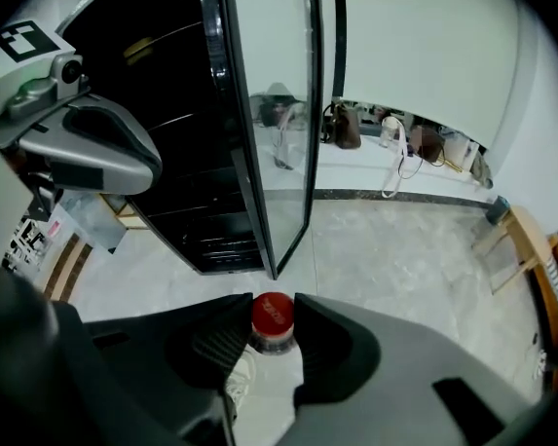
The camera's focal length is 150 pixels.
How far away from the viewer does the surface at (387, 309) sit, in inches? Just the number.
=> 21.7
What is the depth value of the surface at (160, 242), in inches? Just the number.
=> 34.1
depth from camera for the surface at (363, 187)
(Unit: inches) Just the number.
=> 36.9
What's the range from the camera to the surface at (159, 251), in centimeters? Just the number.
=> 82.1
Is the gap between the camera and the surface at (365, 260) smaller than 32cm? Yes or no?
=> No
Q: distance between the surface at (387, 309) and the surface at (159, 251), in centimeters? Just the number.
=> 137.0
